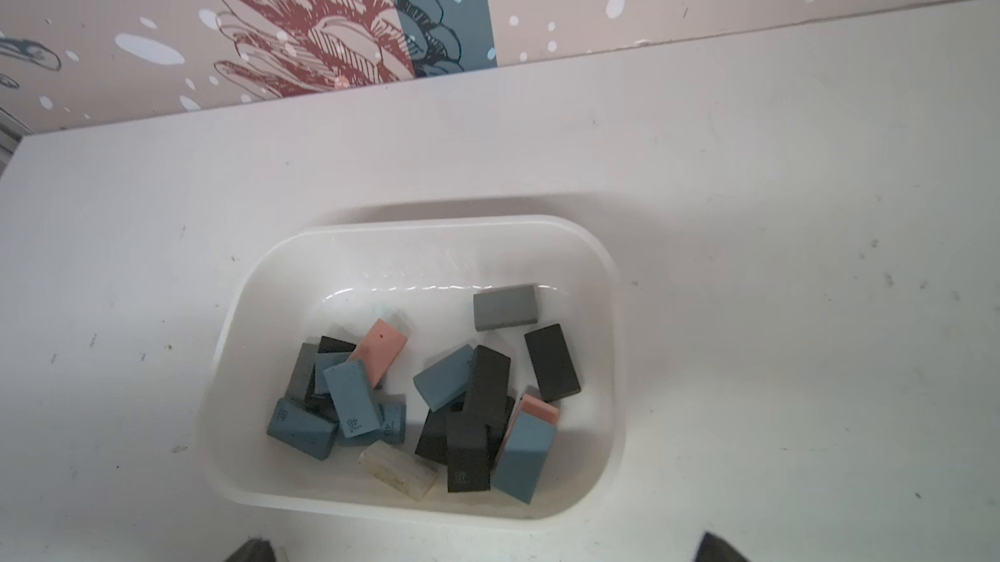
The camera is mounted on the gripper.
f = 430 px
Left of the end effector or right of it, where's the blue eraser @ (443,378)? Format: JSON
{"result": "left"}
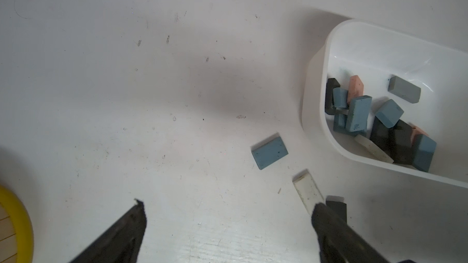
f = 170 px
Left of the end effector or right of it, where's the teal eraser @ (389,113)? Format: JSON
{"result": "right"}
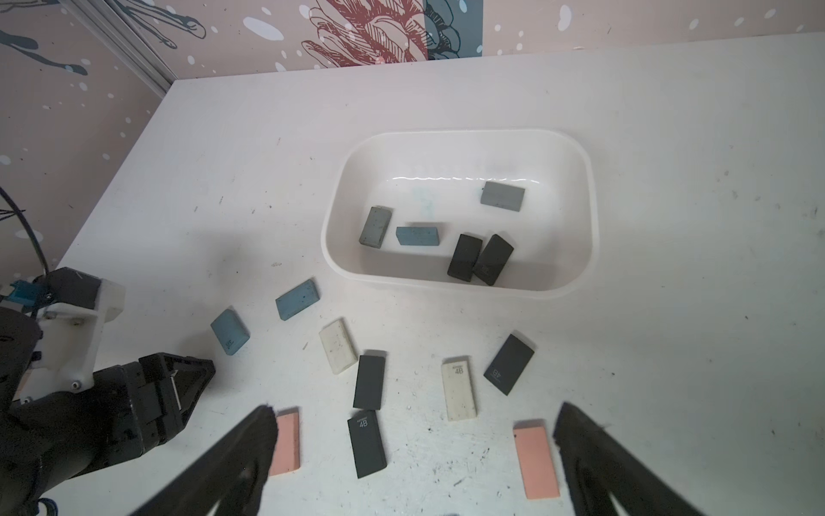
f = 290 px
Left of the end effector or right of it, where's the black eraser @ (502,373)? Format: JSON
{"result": "right"}
